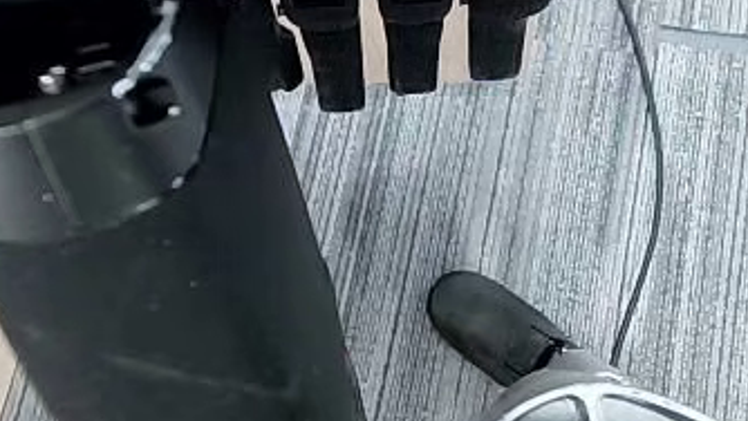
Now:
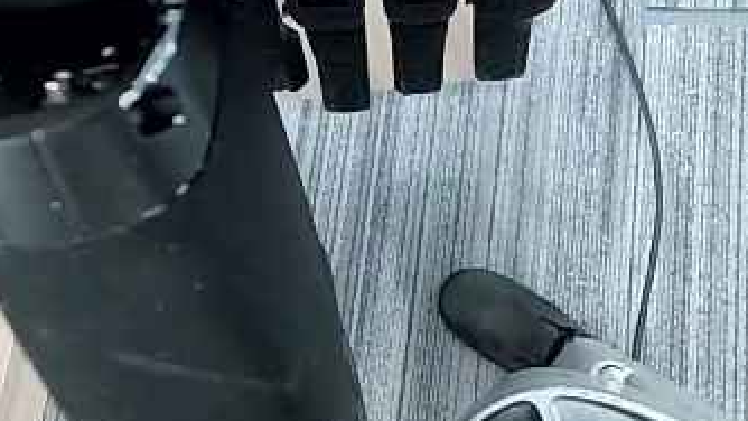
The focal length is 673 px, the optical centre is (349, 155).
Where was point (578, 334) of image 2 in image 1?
[567, 345]
